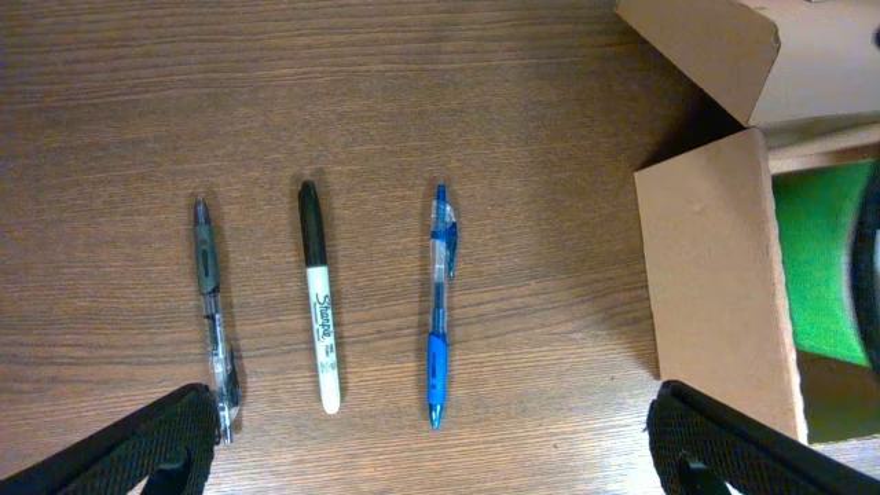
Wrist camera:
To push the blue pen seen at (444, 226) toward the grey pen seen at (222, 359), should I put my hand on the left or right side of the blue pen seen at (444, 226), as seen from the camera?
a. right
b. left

a.

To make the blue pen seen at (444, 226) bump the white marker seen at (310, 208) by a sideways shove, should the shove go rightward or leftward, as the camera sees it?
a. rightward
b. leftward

b.

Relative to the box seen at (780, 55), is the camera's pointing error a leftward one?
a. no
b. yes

b.

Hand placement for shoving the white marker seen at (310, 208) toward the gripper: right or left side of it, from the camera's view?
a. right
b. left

b.

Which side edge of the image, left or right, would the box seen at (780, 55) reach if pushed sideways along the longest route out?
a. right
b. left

b.

